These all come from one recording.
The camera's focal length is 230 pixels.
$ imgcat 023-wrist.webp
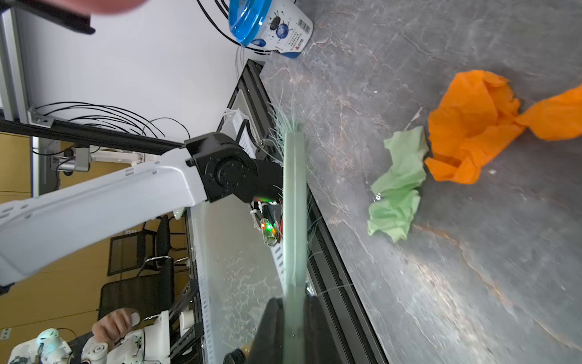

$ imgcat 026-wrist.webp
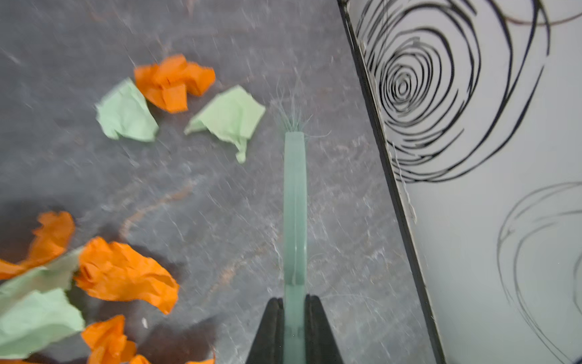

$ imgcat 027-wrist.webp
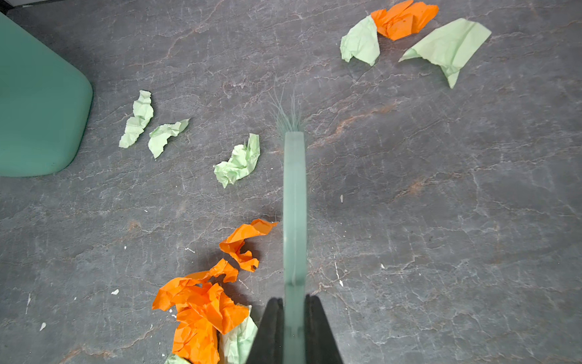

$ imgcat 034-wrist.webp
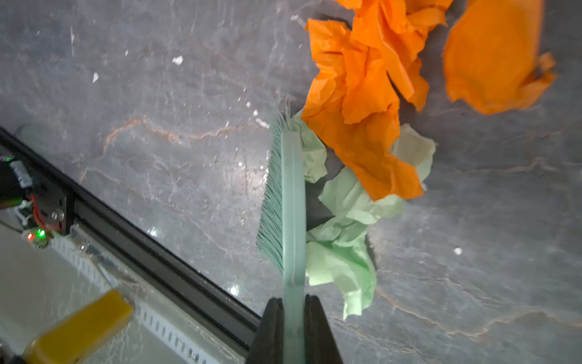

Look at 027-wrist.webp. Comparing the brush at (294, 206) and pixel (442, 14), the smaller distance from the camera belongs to the brush at (294, 206).
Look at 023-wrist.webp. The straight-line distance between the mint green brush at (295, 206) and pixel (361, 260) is 20.6 centimeters.
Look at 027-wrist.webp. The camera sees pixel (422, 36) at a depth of 30.2 centimeters.
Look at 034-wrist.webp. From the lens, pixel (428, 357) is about 18.3 centimeters away.
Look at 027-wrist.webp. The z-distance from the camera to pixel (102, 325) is 29.6 centimeters.
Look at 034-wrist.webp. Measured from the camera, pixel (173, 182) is 23.8 centimeters away.
